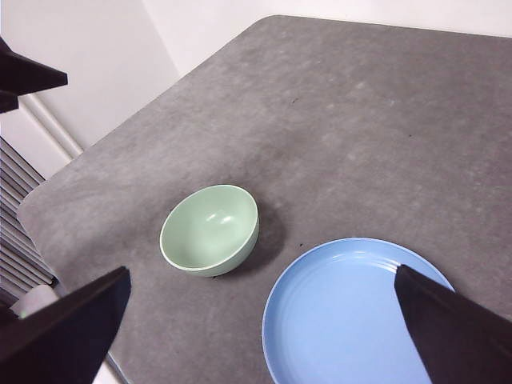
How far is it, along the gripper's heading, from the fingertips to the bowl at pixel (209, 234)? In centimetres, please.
36.6
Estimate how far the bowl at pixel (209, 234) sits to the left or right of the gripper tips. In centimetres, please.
left: 7.8
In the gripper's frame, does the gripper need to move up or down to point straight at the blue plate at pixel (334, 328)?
down
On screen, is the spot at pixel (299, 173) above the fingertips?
yes
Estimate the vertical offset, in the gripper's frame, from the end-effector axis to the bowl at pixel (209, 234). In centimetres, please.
down: 17.8
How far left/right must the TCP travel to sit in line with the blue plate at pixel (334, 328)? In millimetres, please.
right: 77
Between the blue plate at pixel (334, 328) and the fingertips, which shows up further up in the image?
the fingertips
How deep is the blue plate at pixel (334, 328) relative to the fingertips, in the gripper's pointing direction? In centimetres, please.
20.2
